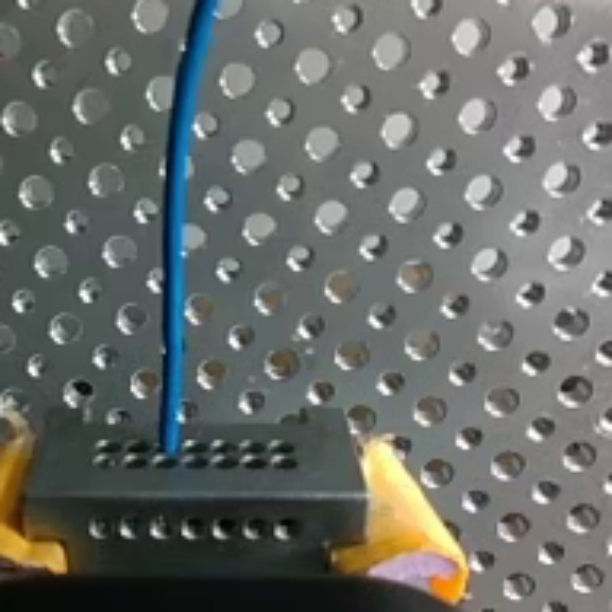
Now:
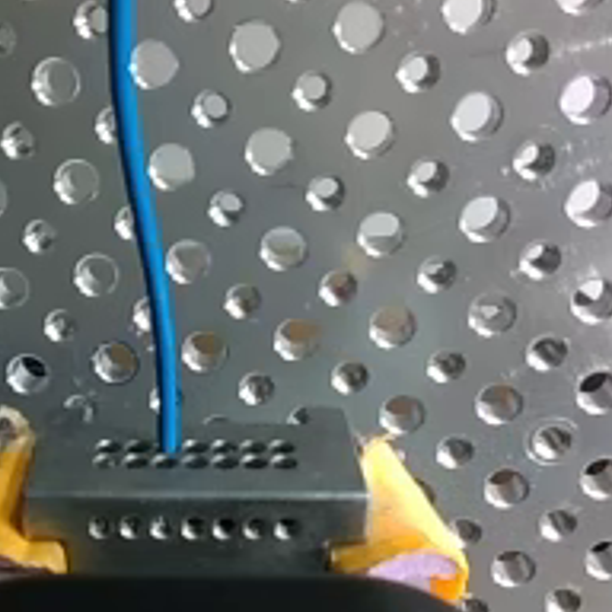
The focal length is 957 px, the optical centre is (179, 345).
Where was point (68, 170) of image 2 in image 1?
[253, 220]
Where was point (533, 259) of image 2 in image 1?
[599, 283]
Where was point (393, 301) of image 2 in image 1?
[495, 314]
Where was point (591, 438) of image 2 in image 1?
out of view
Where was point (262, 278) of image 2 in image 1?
[397, 299]
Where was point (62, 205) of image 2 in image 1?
[247, 245]
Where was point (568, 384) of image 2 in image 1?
out of view
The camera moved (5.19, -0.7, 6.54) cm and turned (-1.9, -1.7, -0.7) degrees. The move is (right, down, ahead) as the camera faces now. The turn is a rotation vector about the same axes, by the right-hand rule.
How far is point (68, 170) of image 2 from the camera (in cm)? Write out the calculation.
Match in image 1: (253, 220)
Lens distortion: small
Corrected for the turn = (253, 220) rotated by (1.9, 1.7, 0.7) degrees = (284, 188)
Shift in x = 284 - 68 = 216 px
Pixels from centre = 284 - 179 = 105 px
Depth = (focal length * move right - pixels from centre * move ahead) / shift = (957 * 5.19 - 105 * 6.54) / 216 = (4966.83 - 686.7) / 216 = 4280.13 / 216 = 19.8 cm
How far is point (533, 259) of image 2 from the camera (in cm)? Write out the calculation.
Match in image 1: (599, 283)
Lens distortion: small
Corrected for the turn = (599, 283) rotated by (1.9, 1.7, 0.7) degrees = (635, 255)
Shift in x = 635 - 533 = 102 px
Pixels from centre = 635 - 179 = 456 px
Depth = (focal length * move right - pixels from centre * move ahead) / shift = (957 * 5.19 - 456 * 6.54) / 102 = (4966.83 - 2982.24) / 102 = 1984.59 / 102 = 19.5 cm
